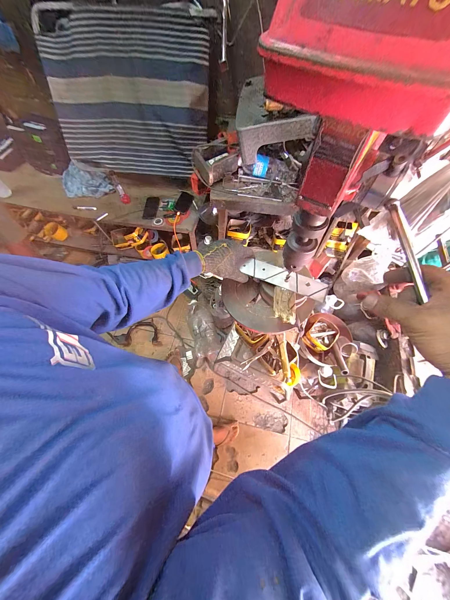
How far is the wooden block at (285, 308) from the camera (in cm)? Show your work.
Opposite edges: (284, 288), (283, 322)
Physical span: about 7.7 cm
Apparent span = sqrt((284 - 283)^2 + (322 - 288)^2) = 34 px
Focal length: about 220 px
Distance = focal length * physical span / apparent span = 220 * 7.7 / 34 = 49.8 cm
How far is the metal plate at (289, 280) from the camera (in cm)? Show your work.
Opposite edges: (241, 265), (326, 294)
Physical span: about 21.3 cm
Apparent span = sqrt((326 - 241)^2 + (294 - 265)^2) = 90 px
Distance = focal length * physical span / apparent span = 220 * 21.3 / 90 = 52.1 cm
